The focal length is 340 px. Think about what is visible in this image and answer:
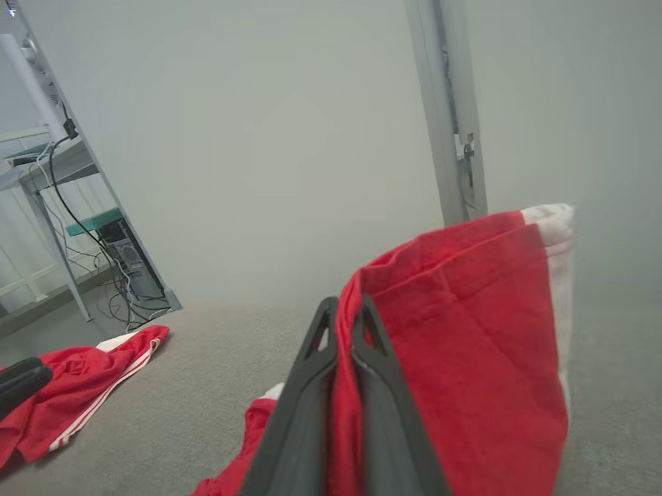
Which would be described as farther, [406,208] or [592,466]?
[406,208]

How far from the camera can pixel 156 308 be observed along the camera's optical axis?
1.785 meters

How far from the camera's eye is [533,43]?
0.451 m

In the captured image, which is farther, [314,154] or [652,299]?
[314,154]

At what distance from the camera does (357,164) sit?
2.120ft

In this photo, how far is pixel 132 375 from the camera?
1.356ft

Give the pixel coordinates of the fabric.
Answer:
(473, 359)

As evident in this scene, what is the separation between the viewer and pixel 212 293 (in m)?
1.084

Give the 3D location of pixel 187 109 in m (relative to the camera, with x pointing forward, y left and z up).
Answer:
(0.791, 0.322, 0.309)

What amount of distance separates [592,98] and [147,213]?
1.094m

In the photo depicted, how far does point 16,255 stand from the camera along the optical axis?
2.365 meters

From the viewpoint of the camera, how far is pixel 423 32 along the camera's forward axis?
0.509 meters

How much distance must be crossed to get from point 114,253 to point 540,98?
202.6 centimetres

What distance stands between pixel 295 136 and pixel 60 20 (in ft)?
2.355

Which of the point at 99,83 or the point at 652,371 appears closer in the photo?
the point at 652,371

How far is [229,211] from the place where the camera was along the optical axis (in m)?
0.873

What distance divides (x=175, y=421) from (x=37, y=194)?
1950 millimetres

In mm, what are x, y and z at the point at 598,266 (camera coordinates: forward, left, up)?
(517, -421, -29)
